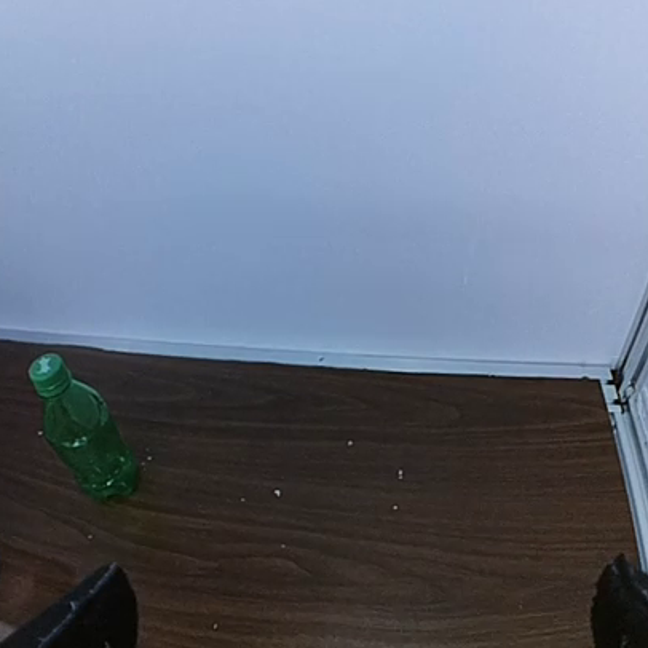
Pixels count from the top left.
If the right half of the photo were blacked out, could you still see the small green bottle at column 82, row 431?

yes

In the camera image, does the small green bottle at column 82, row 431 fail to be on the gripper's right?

yes

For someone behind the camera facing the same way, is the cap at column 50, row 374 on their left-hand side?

yes

